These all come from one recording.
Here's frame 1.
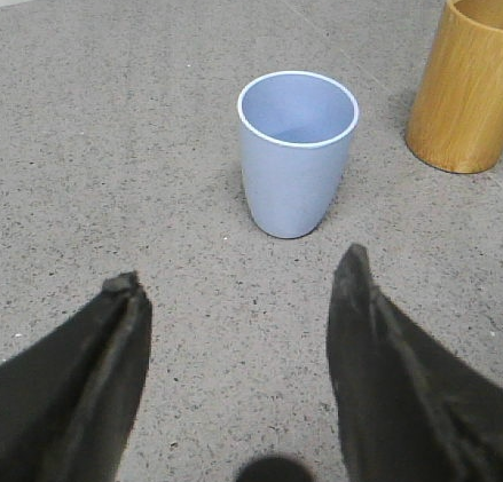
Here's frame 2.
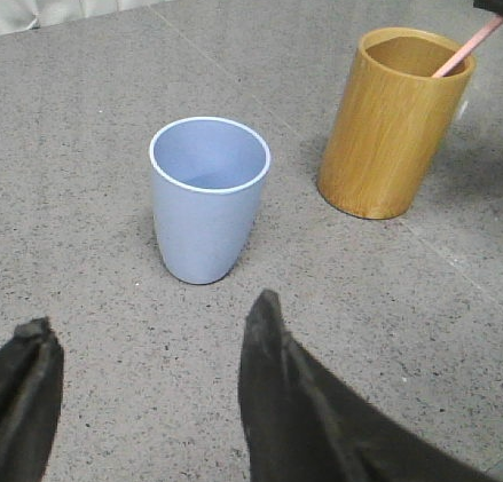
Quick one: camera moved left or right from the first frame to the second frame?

Right.

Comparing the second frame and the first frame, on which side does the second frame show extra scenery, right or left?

Right.

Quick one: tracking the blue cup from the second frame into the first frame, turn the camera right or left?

Right.

